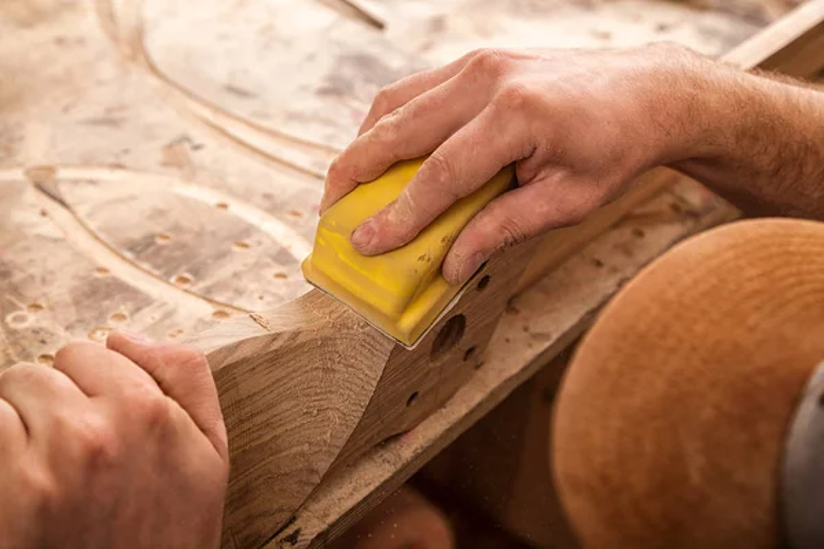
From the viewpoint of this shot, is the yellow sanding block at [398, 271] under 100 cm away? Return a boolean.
True
